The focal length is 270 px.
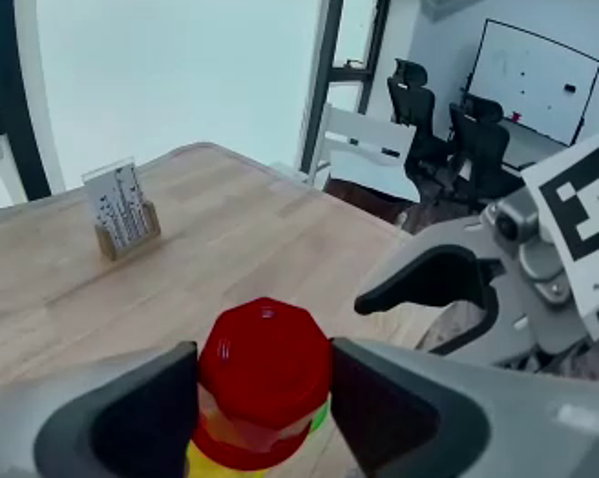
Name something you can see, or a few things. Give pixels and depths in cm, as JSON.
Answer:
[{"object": "red cup", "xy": [262, 342], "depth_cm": 9.6}]

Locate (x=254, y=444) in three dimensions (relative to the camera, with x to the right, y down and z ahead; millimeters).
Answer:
(-15, 80, 95)

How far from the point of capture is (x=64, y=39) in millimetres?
489

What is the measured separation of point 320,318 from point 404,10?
103.09 inches

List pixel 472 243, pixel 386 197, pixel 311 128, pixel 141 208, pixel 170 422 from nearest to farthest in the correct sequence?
pixel 170 422, pixel 472 243, pixel 141 208, pixel 386 197, pixel 311 128

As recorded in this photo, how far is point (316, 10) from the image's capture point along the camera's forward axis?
4.334 feet

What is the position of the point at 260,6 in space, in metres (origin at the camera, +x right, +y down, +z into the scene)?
(-0.149, -1.077, 1.004)

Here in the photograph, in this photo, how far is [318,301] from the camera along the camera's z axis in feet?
1.36

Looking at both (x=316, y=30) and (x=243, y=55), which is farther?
(x=316, y=30)

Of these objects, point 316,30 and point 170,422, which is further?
point 316,30

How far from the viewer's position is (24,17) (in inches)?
14.13

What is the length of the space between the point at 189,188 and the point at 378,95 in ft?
7.72

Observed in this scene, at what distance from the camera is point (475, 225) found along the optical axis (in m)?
0.19

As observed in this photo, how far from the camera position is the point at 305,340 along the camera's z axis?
0.327ft

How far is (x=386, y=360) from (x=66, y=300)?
0.42 metres

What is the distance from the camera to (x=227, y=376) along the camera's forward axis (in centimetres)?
8.6

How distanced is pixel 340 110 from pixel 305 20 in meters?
0.82

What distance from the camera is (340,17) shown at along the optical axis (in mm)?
1418
